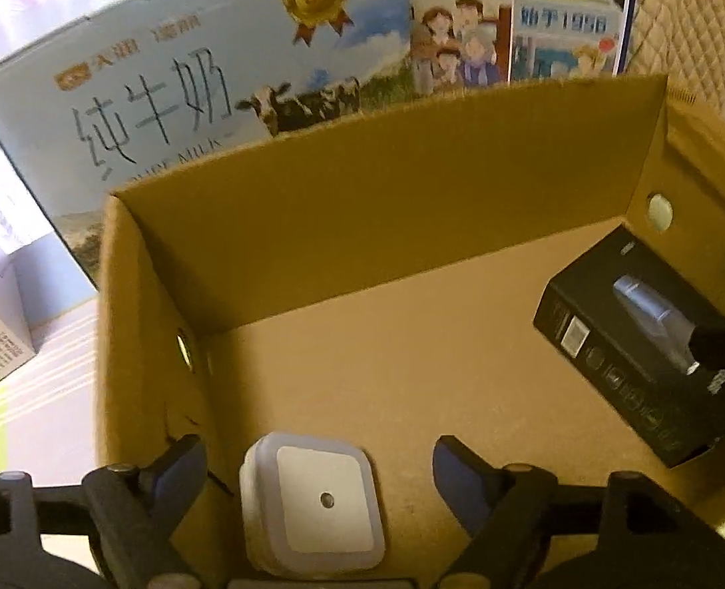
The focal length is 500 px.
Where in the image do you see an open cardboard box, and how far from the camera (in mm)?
(388, 214), 273 mm

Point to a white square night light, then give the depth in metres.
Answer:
(313, 510), 0.198 metres

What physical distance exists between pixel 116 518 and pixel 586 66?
0.45m

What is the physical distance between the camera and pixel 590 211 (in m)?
0.33

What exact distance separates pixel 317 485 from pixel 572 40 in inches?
15.04

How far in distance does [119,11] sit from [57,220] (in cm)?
12.9

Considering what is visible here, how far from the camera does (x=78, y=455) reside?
261 mm

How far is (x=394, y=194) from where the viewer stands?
262 mm

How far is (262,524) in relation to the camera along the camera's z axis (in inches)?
7.02

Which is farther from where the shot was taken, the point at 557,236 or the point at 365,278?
the point at 557,236

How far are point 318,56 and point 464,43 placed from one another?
0.488ft

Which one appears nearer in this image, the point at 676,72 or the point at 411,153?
the point at 411,153

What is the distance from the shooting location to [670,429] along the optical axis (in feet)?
0.71

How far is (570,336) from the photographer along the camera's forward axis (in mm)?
264

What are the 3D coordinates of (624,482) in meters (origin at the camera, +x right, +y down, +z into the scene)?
(0.055, 0.037, 0.086)

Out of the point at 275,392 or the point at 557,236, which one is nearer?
the point at 275,392

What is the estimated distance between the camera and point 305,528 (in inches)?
7.46

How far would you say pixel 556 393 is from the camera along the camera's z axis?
266mm

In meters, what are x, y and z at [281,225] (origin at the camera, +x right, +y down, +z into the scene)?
(-0.042, -0.036, 0.254)
